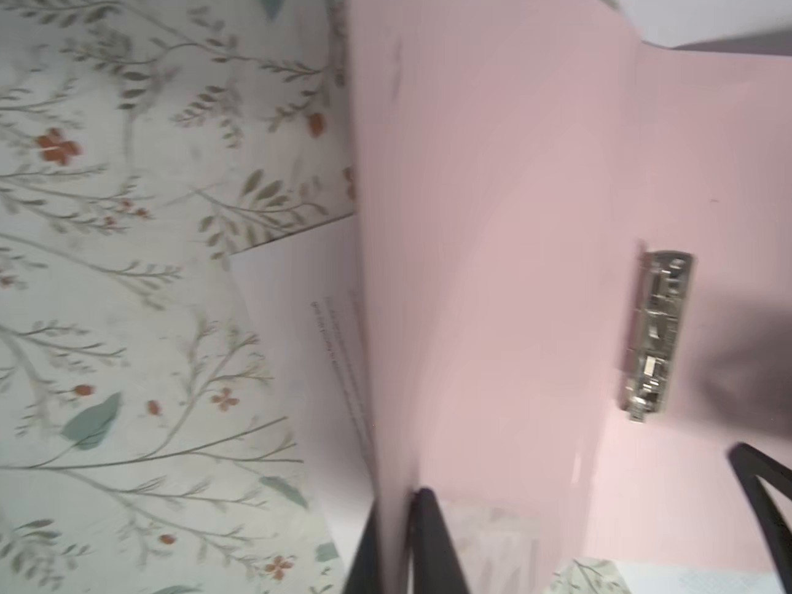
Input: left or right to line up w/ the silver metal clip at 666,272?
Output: Right.
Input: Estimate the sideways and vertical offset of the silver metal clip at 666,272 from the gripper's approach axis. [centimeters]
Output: Right: 16.2 cm / down: 2.2 cm.
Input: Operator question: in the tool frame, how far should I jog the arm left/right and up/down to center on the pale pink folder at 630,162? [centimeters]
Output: Right: 13.2 cm / up: 3.7 cm.
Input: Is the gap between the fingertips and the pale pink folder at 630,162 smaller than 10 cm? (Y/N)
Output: N.
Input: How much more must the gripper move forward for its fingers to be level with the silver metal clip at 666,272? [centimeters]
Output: Approx. 16.1 cm.
